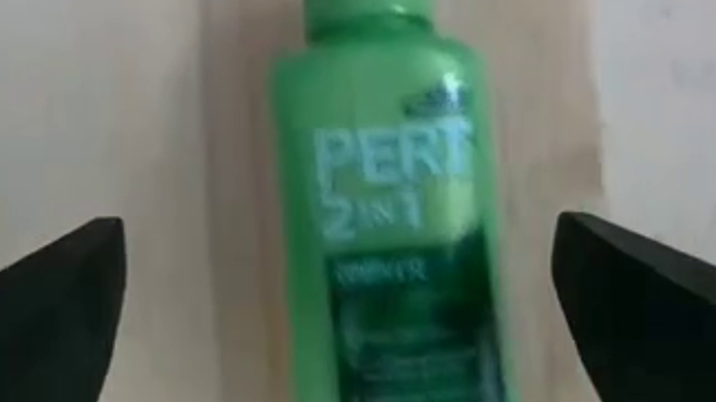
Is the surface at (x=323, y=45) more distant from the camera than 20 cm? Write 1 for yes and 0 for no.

0

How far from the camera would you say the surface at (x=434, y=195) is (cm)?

It's 11.0 cm away.

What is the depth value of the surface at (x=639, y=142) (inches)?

It's roughly 5.4 in from the lens.

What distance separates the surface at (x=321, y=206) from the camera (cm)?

11.0 cm or so.

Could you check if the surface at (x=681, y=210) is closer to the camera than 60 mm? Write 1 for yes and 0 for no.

0

